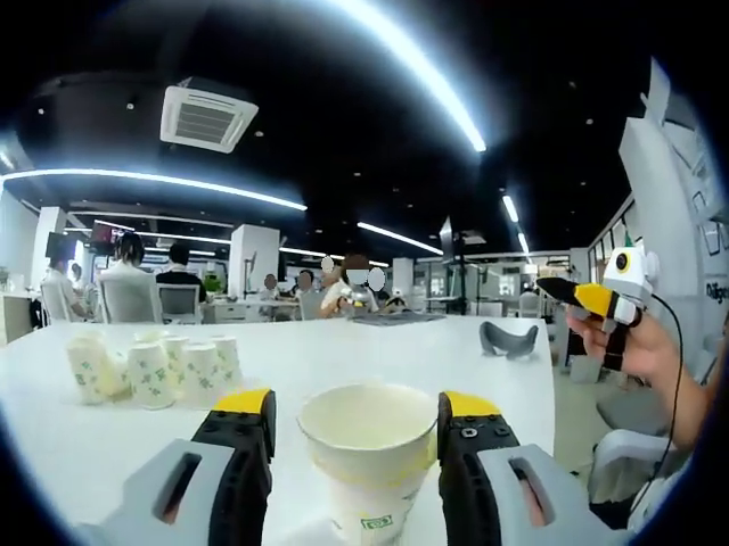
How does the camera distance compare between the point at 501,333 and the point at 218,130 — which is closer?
the point at 501,333

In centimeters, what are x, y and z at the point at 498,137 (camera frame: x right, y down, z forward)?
(155.1, -168.7, 204.5)

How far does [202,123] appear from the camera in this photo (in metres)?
1.57

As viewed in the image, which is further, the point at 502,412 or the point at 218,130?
the point at 218,130

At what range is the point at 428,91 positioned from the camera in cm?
162.0

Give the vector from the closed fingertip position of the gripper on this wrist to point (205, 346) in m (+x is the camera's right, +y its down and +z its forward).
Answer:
(-0.205, 0.031, 0.140)

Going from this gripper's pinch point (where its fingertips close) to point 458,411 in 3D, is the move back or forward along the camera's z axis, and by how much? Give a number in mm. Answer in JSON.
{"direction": "back", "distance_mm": 42}

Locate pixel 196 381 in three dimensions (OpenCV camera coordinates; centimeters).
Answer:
(-20.9, 12.2, 23.5)

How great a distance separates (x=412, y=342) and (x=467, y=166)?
118.10 inches

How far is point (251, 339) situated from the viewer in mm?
706

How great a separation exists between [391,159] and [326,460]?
128.66 inches

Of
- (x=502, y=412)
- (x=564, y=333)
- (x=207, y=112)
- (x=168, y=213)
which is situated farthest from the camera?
(x=168, y=213)

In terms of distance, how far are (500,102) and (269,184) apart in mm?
3409

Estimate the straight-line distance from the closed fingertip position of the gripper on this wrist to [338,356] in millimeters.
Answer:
481

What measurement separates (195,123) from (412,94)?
6.927ft

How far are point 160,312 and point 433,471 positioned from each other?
1.48 meters

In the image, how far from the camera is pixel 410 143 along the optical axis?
248.0cm

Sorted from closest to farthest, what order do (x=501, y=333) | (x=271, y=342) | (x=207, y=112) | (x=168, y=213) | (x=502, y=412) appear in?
(x=502, y=412) < (x=501, y=333) < (x=271, y=342) < (x=207, y=112) < (x=168, y=213)

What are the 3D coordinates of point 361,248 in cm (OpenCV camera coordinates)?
(-1.2, -88.8, 583.7)

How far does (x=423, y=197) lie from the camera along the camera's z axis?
12.722 feet

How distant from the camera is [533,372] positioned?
15.24 inches

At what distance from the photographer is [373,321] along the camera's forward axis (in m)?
1.27

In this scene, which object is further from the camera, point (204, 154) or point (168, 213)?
point (168, 213)

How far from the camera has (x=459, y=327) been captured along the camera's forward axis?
1095 millimetres

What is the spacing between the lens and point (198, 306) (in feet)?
6.06

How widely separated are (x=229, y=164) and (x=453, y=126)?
114.75 inches

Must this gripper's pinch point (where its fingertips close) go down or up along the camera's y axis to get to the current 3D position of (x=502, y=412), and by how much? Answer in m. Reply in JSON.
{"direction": "down", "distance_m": 0.125}
